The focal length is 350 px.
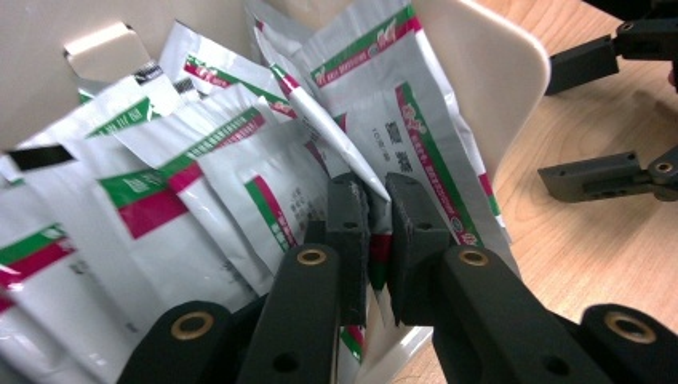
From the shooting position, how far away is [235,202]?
0.294 feet

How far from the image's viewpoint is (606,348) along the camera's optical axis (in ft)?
0.170

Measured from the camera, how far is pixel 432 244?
76mm

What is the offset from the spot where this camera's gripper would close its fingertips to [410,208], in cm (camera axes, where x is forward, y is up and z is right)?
(-3.1, 0.4, 0.7)

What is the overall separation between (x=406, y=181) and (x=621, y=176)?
0.125m

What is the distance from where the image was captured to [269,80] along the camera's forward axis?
149mm

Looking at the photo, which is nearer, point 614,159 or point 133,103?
point 133,103

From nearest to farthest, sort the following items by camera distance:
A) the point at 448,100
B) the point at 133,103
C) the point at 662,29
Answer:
the point at 448,100 < the point at 133,103 < the point at 662,29

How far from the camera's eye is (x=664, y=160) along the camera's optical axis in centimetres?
14.3

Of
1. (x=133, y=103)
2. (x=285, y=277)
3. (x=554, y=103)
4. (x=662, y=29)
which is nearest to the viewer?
(x=285, y=277)

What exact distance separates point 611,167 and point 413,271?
0.132 m

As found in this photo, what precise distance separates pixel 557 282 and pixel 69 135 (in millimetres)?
216

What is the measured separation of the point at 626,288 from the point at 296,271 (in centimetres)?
17.5

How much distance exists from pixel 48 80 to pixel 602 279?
0.816ft

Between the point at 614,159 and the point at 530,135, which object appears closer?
the point at 614,159

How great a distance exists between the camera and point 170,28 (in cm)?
14.0

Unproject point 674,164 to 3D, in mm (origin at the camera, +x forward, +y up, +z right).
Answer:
(141, 12, 137)

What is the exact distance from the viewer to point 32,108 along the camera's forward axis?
128mm

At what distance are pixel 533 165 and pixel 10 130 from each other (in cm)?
24.3

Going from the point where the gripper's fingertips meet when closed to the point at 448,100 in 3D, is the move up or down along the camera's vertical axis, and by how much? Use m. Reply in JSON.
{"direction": "up", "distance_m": 0.032}

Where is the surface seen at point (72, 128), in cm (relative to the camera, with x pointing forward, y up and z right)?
(12.7, 2.4, -9.9)

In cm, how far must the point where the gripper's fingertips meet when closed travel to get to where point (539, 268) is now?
10.6

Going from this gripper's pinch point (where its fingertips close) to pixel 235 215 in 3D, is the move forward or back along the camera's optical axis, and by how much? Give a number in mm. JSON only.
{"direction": "back", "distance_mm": 25}

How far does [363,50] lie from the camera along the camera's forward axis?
0.105 meters

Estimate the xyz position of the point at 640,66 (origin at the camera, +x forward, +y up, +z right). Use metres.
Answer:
(0.239, 0.087, 0.209)

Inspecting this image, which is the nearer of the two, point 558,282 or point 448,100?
point 448,100

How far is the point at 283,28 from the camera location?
0.432 ft
